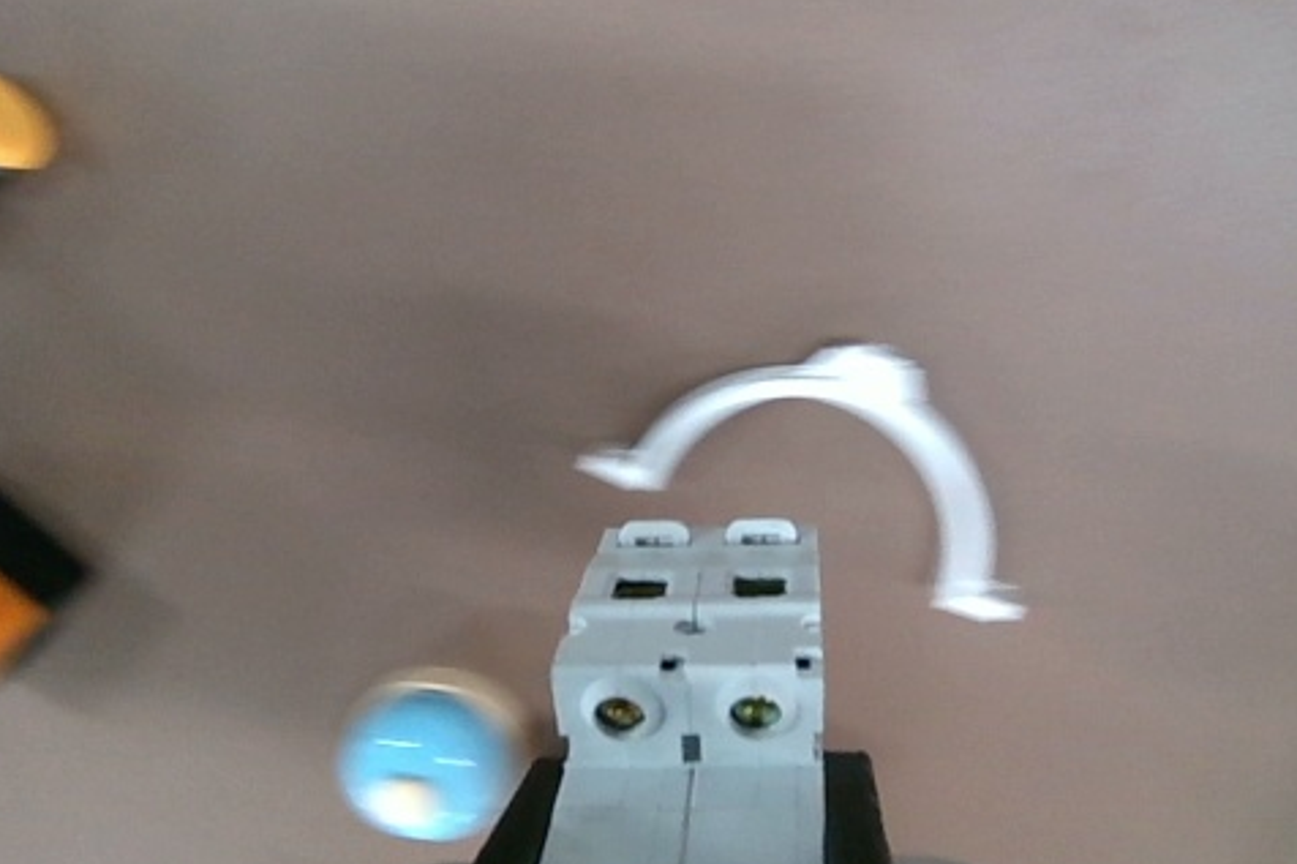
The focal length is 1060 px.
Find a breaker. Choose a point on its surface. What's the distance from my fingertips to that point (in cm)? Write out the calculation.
Where the fingertips would meet: pixel (697, 808), depth ≈ 16.4 cm
Breaker: pixel (696, 680), depth ≈ 13.7 cm
Forward = object depth - fingertip depth = 13.7 - 16.4 = -2.7 cm
Right of the fingertips ≈ 0.2 cm
Down from the fingertips ≈ -2.7 cm
Total distance = √(forward² + right² + down²) = √((-2.7)² + 0.2² + (-2.7)²) = 3.8 cm
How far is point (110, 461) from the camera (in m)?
0.395
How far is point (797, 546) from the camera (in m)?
0.171
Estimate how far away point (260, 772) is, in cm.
43.3
